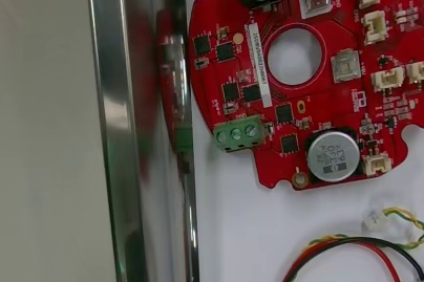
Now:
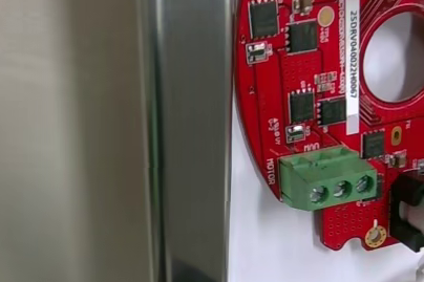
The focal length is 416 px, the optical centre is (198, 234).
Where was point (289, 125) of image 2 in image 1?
moved
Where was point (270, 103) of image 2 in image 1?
moved
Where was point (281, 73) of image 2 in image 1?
moved
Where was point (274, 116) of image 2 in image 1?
moved
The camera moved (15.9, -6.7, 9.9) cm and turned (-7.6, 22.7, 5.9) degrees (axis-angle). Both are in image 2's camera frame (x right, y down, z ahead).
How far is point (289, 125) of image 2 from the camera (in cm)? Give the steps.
In image 1: it moved, so can't triangulate
Depth by eye ≈ 11.1 cm
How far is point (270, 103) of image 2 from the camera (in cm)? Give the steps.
In image 1: it moved, so can't triangulate
Depth by eye ≈ 10.7 cm
